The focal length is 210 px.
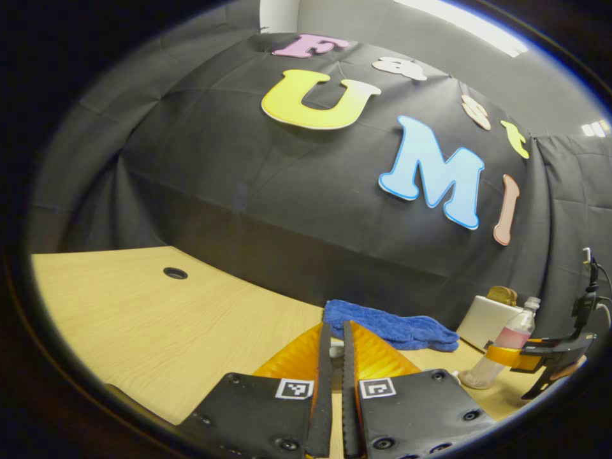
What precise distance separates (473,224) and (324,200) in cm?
48.5

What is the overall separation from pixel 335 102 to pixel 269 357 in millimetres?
715

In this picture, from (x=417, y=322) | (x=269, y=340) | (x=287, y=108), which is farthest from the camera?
(x=287, y=108)

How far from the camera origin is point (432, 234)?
0.49 metres

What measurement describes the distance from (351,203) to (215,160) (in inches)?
15.52

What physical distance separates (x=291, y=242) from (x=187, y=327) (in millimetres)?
336

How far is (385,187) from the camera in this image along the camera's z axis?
1.627ft

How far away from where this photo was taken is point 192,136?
495 millimetres

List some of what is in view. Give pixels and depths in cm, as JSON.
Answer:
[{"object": "toaster", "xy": [487, 319], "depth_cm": 34.1}]

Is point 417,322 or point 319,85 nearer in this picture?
point 417,322

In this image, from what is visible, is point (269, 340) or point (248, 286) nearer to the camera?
point (269, 340)

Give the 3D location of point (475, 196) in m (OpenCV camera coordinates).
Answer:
(0.542, -0.132, 0.485)

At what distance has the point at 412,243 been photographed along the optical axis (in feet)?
1.61

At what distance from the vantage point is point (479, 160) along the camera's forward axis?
489 mm

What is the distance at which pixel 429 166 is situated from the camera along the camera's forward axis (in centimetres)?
49.7

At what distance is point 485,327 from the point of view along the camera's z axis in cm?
33.1

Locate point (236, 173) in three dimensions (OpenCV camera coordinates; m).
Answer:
(-0.185, -0.167, 0.496)

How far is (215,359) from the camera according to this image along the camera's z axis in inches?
6.90
